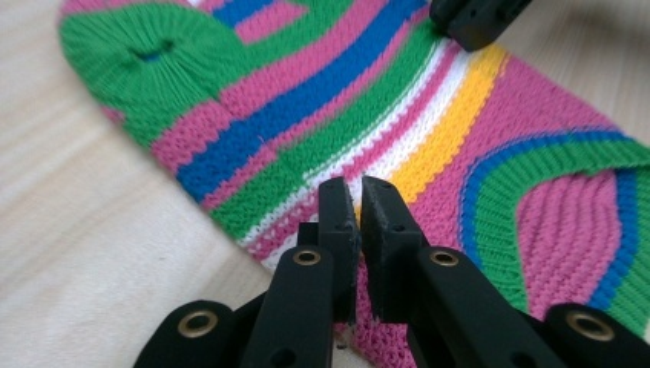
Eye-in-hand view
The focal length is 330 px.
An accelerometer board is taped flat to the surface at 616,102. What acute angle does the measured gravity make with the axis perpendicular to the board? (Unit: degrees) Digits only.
0
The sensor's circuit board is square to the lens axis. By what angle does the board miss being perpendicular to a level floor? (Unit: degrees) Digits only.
62
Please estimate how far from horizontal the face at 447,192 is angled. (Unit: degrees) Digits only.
2
